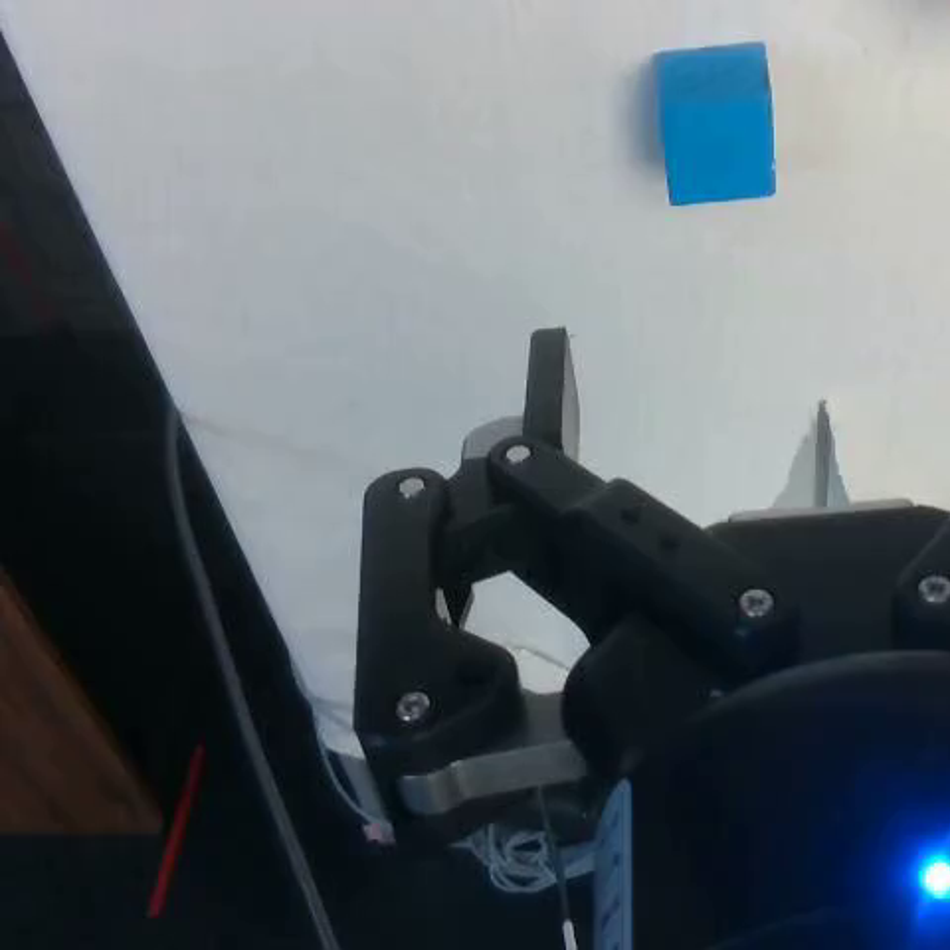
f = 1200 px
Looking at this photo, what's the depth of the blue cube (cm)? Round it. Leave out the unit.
52

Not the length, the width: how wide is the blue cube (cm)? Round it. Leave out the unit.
5

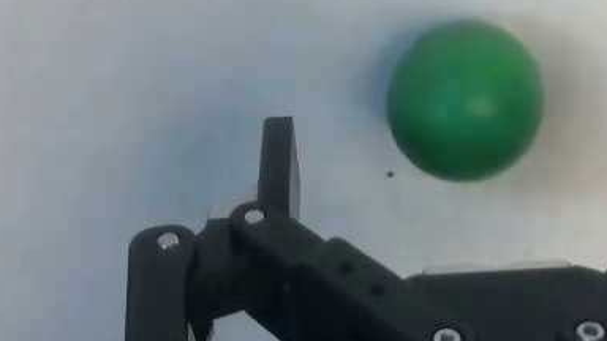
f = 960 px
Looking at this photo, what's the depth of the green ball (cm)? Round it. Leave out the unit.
25

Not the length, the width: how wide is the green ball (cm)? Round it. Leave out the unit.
4

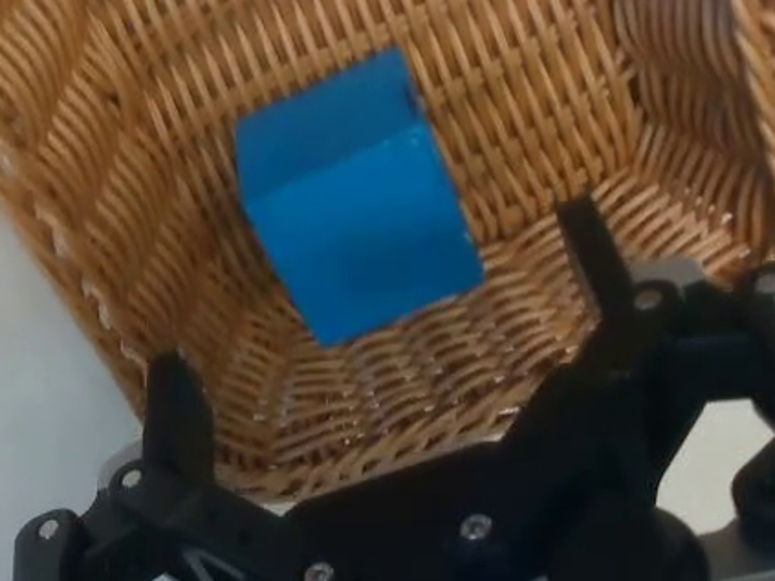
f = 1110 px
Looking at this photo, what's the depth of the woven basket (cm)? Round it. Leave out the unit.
31

